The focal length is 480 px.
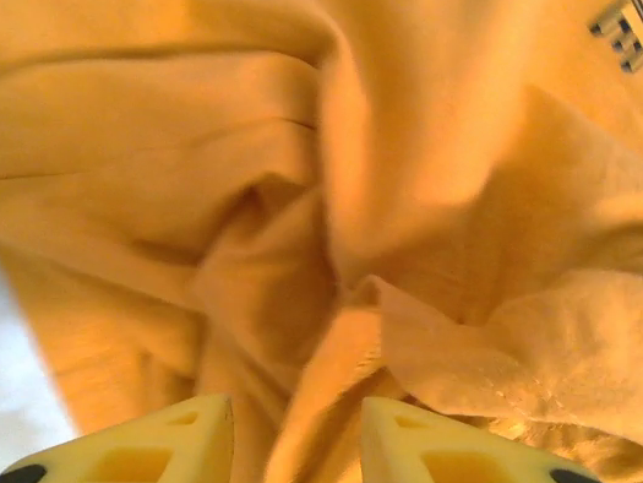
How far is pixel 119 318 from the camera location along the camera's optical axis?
0.191 meters

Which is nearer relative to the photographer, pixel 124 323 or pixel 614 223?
pixel 614 223

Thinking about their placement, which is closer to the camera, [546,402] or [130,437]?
[130,437]

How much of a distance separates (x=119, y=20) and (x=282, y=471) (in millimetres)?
191

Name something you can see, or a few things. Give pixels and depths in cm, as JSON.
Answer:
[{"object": "t-shirt", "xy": [315, 374], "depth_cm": 13.4}]

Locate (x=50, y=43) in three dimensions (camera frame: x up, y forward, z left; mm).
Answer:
(83, 195, 114)

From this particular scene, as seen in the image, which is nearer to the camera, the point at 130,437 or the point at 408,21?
the point at 130,437

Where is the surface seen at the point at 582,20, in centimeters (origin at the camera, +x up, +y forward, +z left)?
(8.8, 19.7, -10.4)

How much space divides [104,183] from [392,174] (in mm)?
109

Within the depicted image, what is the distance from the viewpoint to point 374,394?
5.21 inches

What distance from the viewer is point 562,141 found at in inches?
6.72

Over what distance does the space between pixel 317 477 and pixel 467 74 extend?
0.136 m

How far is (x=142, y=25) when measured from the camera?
0.673 ft

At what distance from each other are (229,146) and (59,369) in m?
0.113

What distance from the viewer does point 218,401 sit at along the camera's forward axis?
0.281 feet

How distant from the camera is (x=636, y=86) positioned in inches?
8.01

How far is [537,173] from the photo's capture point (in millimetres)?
169

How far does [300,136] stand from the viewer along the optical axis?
0.175m
